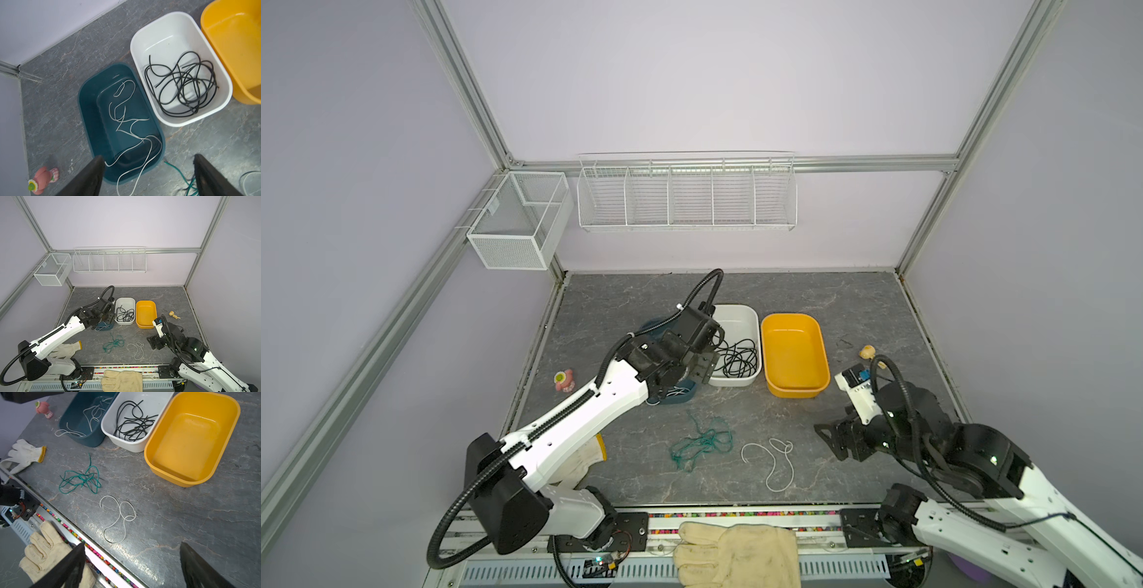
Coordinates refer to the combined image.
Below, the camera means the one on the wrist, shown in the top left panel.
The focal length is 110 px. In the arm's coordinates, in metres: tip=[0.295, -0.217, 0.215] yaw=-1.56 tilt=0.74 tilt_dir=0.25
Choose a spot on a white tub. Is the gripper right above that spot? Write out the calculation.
White tub: pixel (175, 15)
Spot straight below the gripper: (160, 143)
Error right in the image ~ 0.048 m
Error up in the image ~ 0.282 m
Image right, in the arm's axes = (cos(yaw), sin(yaw)) = (cos(-1.56), sin(-1.56)) = (0.011, -1.000)
Image up, in the arm's axes = (-sin(yaw), cos(yaw)) = (1.000, 0.011)
Move = error right * image right + error up * image up = 0.048 * (0.011, -1.000) + 0.282 * (1.000, 0.011) = (0.283, -0.045) m
Target = tip + move = (0.295, -0.217) + (0.283, -0.045) = (0.578, -0.262) m
Length of the move = sqrt(0.283**2 + (-0.045)**2) = 0.287 m
Lined up (within 0.02 m)? 0.287 >= 0.02, so no
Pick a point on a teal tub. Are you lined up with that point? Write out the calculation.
Teal tub: pixel (88, 107)
Spot straight below the gripper: (160, 143)
Error right in the image ~ -0.194 m
Error up in the image ~ 0.082 m
Image right, in the arm's axes = (cos(yaw), sin(yaw)) = (cos(-1.56), sin(-1.56)) = (0.011, -1.000)
Image up, in the arm's axes = (-sin(yaw), cos(yaw)) = (1.000, 0.011)
Move = error right * image right + error up * image up = -0.194 * (0.011, -1.000) + 0.082 * (1.000, 0.011) = (0.080, 0.195) m
Target = tip + move = (0.295, -0.217) + (0.080, 0.195) = (0.375, -0.022) m
Length of the move = sqrt(0.080**2 + 0.195**2) = 0.211 m
Lined up (within 0.02 m)? 0.211 >= 0.02, so no
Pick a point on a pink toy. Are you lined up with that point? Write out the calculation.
Pink toy: pixel (41, 180)
Spot straight below the gripper: (160, 143)
Error right in the image ~ -0.311 m
Error up in the image ~ -0.092 m
Image right, in the arm's axes = (cos(yaw), sin(yaw)) = (cos(-1.56), sin(-1.56)) = (0.011, -1.000)
Image up, in the arm's axes = (-sin(yaw), cos(yaw)) = (1.000, 0.011)
Move = error right * image right + error up * image up = -0.311 * (0.011, -1.000) + (-0.092) * (1.000, 0.011) = (-0.095, 0.310) m
Target = tip + move = (0.295, -0.217) + (-0.095, 0.310) = (0.200, 0.093) m
Length of the move = sqrt((-0.095)**2 + 0.310**2) = 0.324 m
Lined up (within 0.02 m)? 0.324 >= 0.02, so no
